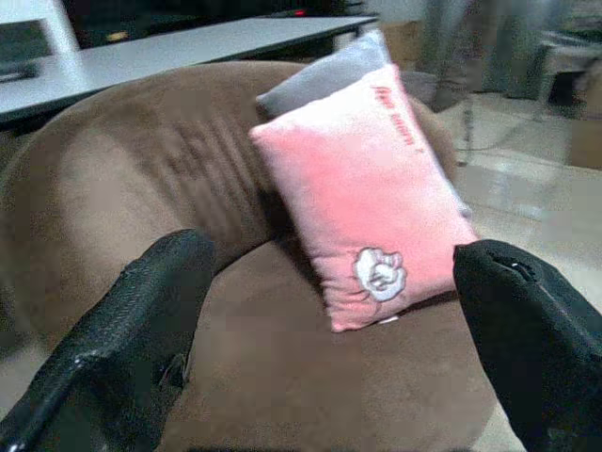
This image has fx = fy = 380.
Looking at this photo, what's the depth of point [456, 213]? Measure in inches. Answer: That's 24.8 in.
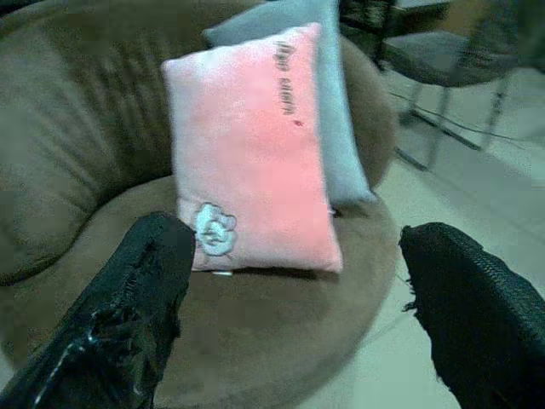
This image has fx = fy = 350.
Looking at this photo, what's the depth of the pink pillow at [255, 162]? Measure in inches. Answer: That's 21.0 in.
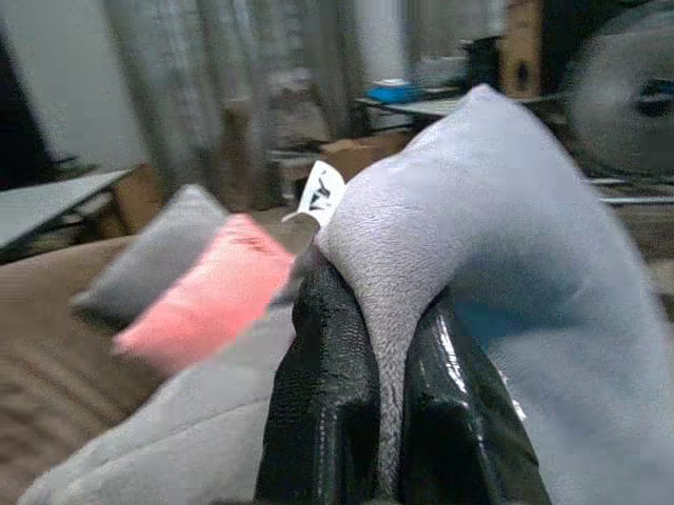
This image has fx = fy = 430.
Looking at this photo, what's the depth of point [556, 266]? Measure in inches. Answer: That's 4.0 in.
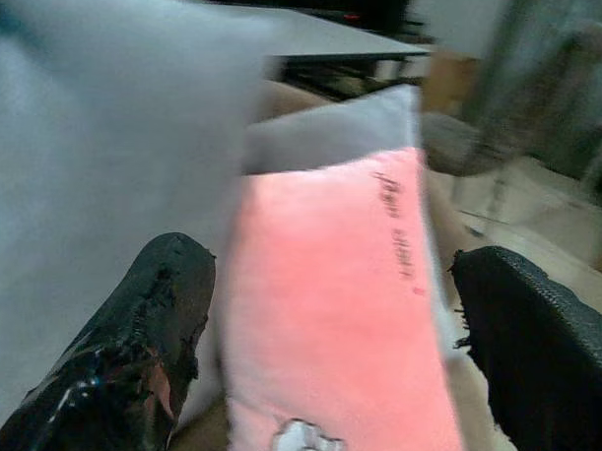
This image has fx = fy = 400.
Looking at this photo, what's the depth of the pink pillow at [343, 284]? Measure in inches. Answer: That's 16.6 in.
